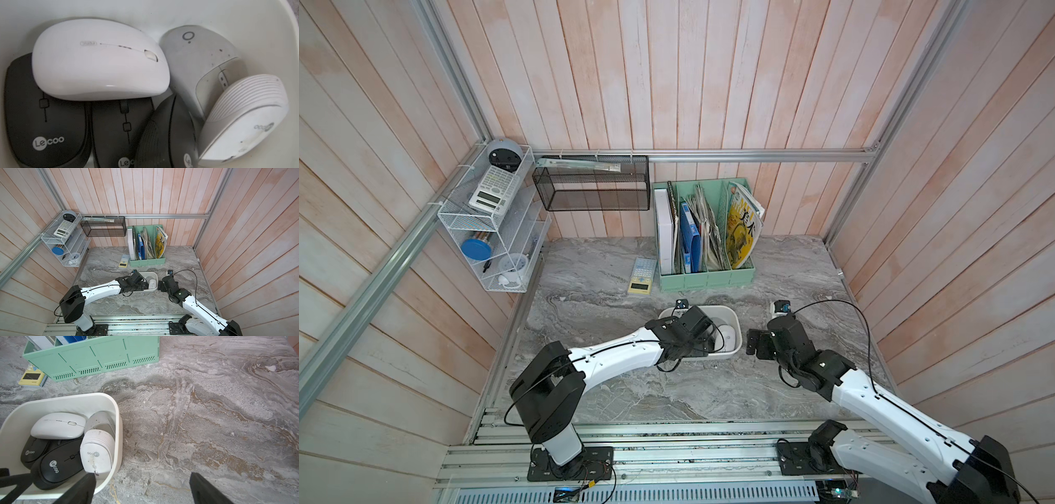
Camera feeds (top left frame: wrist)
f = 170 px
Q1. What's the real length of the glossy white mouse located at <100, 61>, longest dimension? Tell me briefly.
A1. It's about 10.3 cm long.

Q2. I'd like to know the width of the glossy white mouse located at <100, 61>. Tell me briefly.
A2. Approximately 5.7 cm.

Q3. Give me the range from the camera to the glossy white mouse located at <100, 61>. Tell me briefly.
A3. The camera is 12.2 cm from the glossy white mouse located at <100, 61>.

